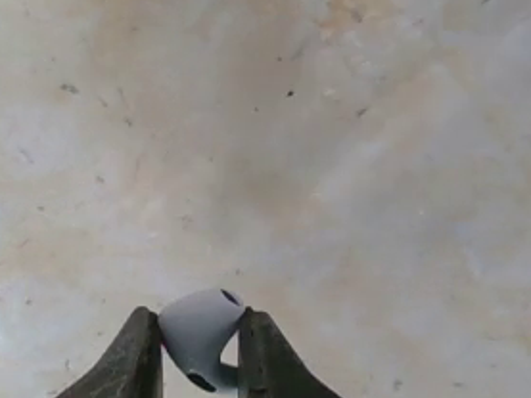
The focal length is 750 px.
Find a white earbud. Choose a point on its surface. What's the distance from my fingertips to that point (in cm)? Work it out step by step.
Where the fingertips would meet: pixel (209, 322), depth ≈ 14.9 cm
White earbud: pixel (200, 320), depth ≈ 14.5 cm
Ahead = object depth - fingertip depth = 14.5 - 14.9 = -0.4 cm
Right of the fingertips ≈ -0.2 cm
Down from the fingertips ≈ -0.1 cm
Straight-line distance = √(ahead² + right² + down²) = √((-0.4)² + (-0.2)² + (-0.1)²) = 0.5 cm
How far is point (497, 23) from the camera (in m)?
0.158
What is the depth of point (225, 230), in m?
0.182
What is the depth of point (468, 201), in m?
0.179
